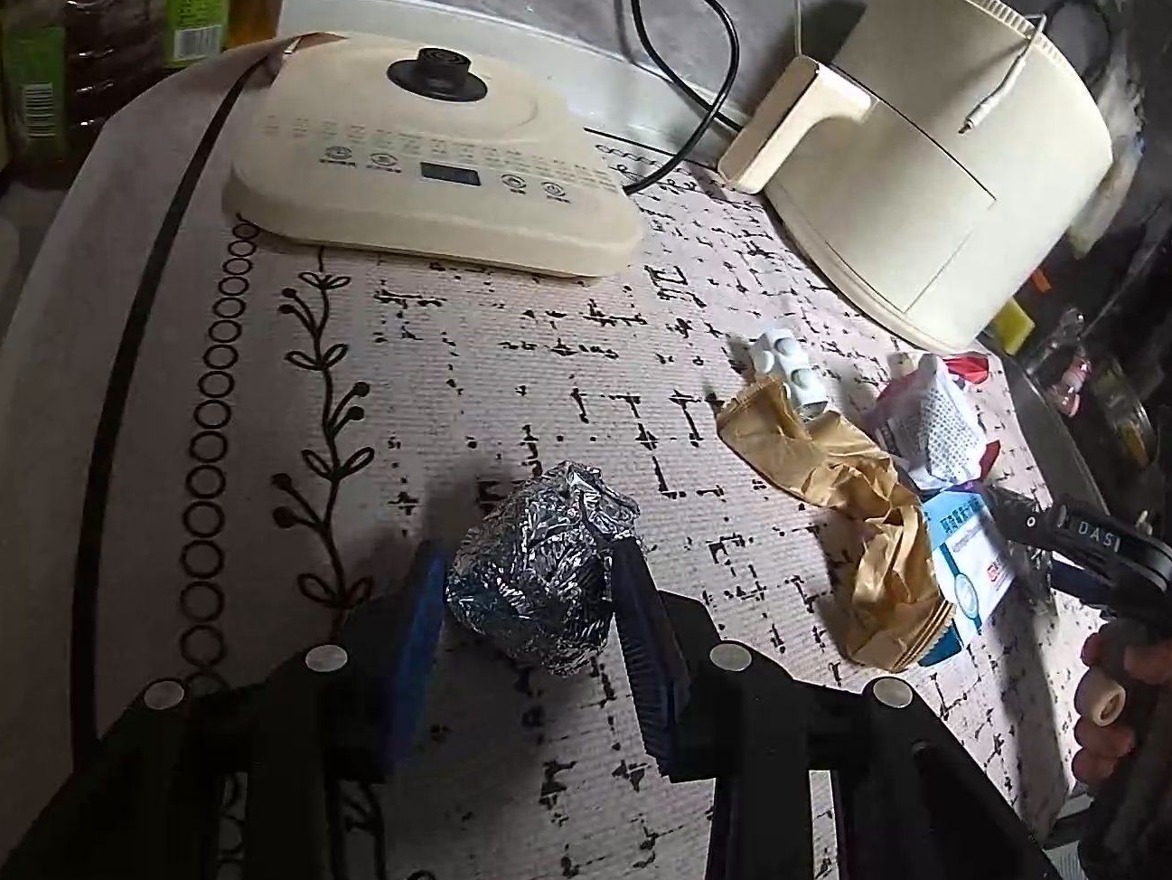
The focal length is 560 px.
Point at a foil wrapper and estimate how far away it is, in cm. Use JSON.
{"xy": [527, 580], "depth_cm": 11.1}
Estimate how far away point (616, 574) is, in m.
0.107
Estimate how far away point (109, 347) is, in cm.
13.6
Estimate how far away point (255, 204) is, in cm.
16.7
